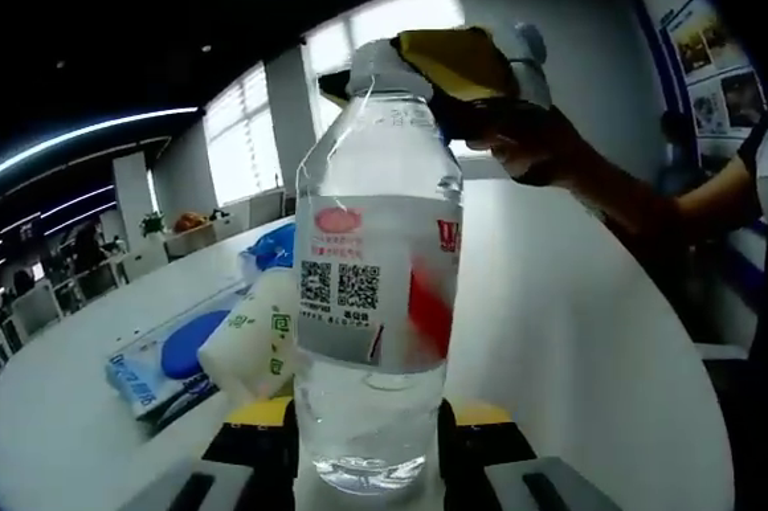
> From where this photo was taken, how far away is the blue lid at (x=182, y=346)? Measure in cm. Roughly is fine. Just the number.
20
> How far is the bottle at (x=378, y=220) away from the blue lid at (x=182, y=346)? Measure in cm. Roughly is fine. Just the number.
23
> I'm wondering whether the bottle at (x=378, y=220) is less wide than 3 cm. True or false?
False
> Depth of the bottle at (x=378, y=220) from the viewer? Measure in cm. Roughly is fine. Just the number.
7
